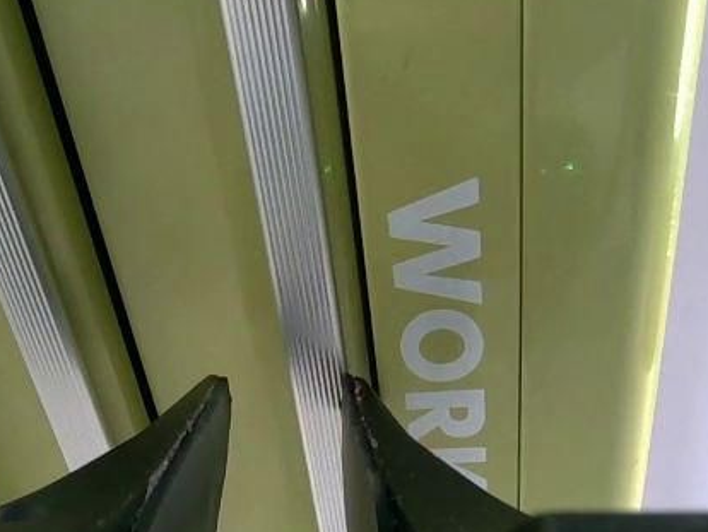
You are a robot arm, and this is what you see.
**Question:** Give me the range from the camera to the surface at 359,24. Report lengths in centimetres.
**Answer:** Around 11.2 centimetres.

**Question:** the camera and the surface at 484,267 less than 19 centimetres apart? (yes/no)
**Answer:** yes

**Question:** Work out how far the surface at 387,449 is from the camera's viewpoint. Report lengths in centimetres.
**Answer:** Close to 9.9 centimetres.

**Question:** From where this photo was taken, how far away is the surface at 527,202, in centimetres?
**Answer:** I'd say 12.4 centimetres.

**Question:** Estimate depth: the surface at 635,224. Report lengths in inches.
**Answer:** I'd say 4.9 inches.

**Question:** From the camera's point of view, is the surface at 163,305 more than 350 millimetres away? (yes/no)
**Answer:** no

